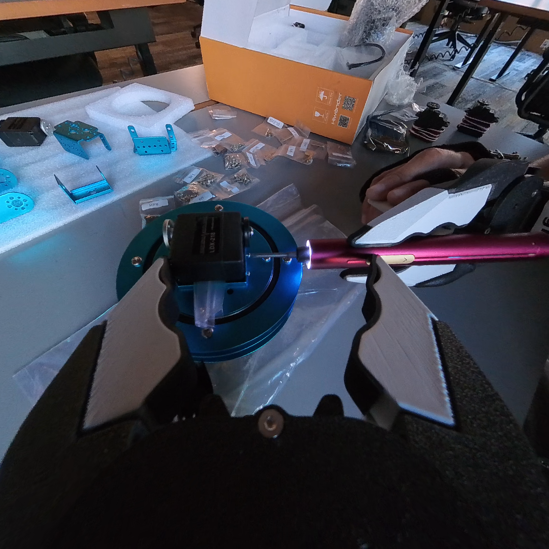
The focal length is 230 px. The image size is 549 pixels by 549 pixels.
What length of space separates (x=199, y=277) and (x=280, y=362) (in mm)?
108

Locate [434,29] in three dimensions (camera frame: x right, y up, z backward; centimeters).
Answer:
(128.3, 196.3, -184.7)

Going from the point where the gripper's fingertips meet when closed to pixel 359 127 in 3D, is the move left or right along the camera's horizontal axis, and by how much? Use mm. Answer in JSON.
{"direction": "right", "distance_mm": 141}

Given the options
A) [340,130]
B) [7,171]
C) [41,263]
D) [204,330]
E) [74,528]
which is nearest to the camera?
[74,528]

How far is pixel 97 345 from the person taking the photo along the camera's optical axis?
7.4 cm

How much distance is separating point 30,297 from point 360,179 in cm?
40.3

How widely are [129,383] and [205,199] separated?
253 millimetres

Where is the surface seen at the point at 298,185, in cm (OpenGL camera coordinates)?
(3.3, 12.3, -31.9)

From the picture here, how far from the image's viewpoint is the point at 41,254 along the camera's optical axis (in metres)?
0.23

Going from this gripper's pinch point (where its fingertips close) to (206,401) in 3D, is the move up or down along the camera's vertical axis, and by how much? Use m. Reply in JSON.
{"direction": "down", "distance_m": 0.047}

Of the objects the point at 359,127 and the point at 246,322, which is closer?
the point at 246,322

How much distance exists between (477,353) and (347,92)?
1.189 ft

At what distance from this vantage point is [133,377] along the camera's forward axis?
0.212ft

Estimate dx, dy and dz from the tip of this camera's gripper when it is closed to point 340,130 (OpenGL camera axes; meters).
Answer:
(0.106, 0.217, -0.219)

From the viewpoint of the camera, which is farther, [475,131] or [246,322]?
[475,131]

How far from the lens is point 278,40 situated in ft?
1.61

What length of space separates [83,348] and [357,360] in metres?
0.09

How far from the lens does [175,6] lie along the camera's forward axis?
11.609ft

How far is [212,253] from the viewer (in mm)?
128

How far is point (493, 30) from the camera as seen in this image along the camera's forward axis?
1.66 meters

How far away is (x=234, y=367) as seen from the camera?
0.19 meters

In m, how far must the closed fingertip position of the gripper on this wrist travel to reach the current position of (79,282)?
0.20

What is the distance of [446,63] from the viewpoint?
117.83 inches

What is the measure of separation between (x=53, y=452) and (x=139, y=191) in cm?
31.0

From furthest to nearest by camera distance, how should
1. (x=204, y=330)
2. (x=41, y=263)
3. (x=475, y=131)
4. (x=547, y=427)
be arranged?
(x=475, y=131)
(x=41, y=263)
(x=547, y=427)
(x=204, y=330)

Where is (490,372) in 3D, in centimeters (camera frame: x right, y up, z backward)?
(19.0, -8.7, -20.3)
